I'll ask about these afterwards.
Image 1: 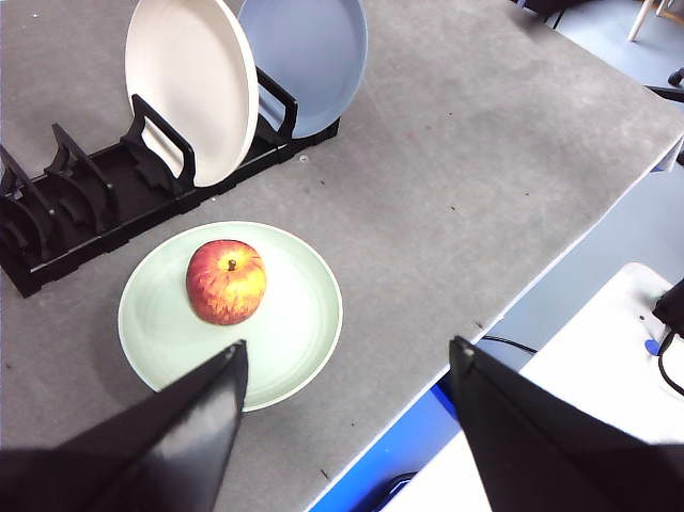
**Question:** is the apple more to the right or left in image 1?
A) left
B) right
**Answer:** A) left

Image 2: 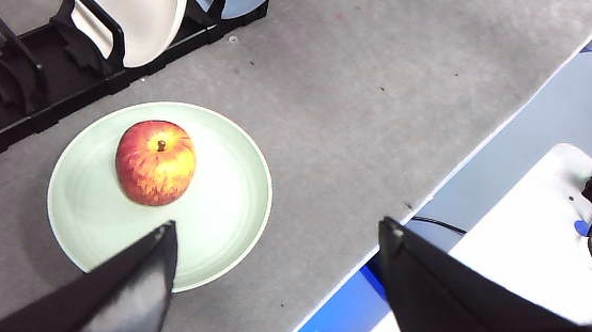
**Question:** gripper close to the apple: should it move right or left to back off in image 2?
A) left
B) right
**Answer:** B) right

